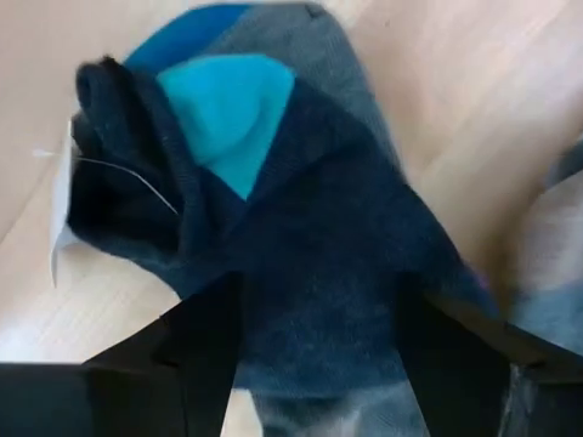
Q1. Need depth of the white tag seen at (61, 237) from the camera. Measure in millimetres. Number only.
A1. 111

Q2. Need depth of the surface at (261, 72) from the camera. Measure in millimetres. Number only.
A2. 90

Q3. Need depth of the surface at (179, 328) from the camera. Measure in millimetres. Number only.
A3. 70

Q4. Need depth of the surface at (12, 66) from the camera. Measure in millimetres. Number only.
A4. 108

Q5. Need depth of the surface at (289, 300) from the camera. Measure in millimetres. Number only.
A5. 100

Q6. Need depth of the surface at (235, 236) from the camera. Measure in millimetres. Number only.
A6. 97

